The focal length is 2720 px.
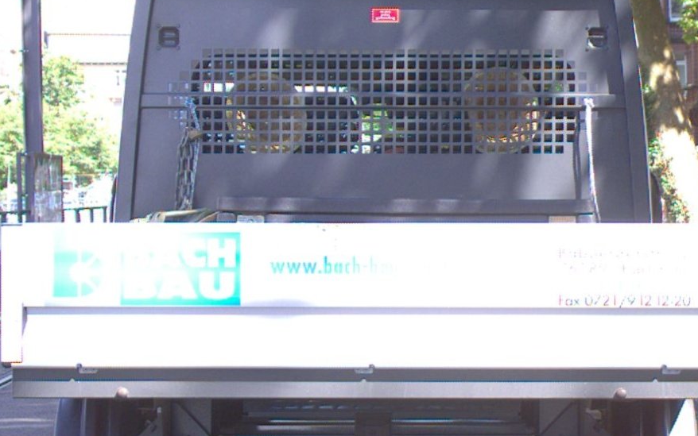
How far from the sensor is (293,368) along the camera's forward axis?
759 cm

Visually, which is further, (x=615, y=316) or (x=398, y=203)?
(x=398, y=203)

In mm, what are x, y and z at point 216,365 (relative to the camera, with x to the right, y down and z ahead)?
(-369, 410, 7618)

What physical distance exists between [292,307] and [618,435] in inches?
78.1

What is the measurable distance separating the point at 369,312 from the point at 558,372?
554 mm

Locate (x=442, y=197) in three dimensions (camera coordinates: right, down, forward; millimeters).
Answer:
(345, -75, 10024)

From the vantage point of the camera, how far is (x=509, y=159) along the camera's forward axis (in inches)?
398

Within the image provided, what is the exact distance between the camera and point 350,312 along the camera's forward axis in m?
7.63

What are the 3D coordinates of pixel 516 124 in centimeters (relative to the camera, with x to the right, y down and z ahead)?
(61, -34, 1001)

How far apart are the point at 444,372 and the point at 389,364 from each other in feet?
0.51

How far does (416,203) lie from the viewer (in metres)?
10.0

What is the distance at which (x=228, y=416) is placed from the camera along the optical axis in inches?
331

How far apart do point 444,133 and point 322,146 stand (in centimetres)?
45

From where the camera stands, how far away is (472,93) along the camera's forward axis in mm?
10020

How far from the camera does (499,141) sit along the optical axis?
32.8 feet

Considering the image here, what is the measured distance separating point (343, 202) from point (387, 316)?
243cm

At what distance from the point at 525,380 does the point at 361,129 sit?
8.40 ft

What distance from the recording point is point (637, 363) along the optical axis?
7574 mm

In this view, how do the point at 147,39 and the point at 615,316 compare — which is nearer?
the point at 615,316

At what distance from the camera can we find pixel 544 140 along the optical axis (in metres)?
10.1
